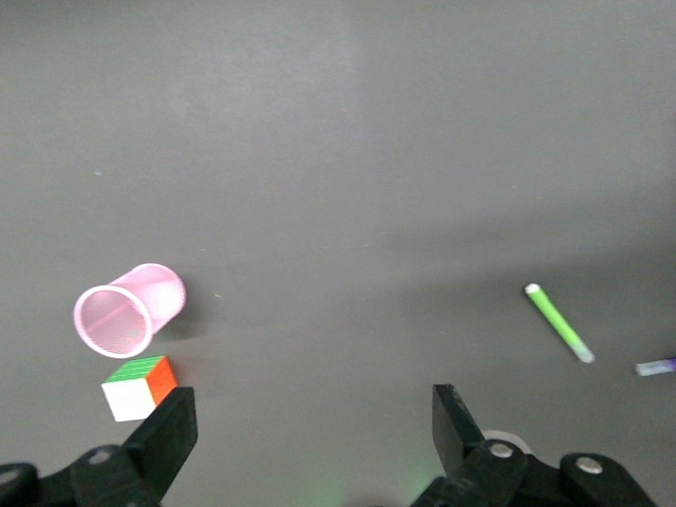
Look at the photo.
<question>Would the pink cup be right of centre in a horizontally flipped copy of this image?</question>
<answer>Yes.</answer>
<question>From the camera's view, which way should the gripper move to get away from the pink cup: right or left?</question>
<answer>Right.</answer>
